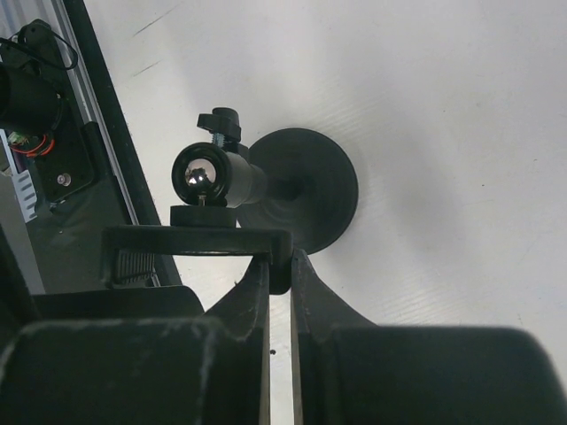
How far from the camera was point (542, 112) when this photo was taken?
26.0 centimetres

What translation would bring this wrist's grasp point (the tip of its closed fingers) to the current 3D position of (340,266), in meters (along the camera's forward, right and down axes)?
(0.151, 0.050, 0.026)

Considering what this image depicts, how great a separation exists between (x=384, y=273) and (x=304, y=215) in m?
0.083

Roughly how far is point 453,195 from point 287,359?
0.200m

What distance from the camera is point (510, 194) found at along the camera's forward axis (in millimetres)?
266

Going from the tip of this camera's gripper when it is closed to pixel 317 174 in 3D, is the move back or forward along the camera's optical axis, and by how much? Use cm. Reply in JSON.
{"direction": "forward", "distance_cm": 15.1}

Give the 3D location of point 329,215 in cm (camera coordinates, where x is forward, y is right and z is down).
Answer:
(29.7, 3.8, -0.1)

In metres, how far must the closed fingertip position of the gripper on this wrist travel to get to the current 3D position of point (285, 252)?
0.020

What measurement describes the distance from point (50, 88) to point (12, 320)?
14.67 inches

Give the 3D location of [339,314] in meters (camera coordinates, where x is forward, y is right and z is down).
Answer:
(0.081, 0.013, 0.023)

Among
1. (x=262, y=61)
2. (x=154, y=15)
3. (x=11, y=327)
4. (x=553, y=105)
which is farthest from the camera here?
(x=154, y=15)

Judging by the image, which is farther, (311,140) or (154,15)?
(154,15)

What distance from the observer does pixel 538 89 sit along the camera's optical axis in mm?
261

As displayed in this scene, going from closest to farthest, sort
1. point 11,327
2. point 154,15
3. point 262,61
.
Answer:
1. point 11,327
2. point 262,61
3. point 154,15

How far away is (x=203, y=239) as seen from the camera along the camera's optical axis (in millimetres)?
127

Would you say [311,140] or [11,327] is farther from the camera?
[311,140]

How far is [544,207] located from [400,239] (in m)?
0.108

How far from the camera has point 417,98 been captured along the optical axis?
0.284 meters

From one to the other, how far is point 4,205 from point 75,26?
0.222m

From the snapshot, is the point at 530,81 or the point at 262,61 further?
the point at 262,61

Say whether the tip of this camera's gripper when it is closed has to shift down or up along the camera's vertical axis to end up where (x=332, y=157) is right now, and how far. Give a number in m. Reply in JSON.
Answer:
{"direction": "up", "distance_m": 0.069}

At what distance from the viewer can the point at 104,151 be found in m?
0.363

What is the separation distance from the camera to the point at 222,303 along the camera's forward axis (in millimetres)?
91

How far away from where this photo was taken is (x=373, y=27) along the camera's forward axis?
29.3cm

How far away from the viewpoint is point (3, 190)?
1.321 ft

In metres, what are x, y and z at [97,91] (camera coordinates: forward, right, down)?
(0.371, -0.202, -0.136)

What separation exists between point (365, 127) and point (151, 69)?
0.226 metres
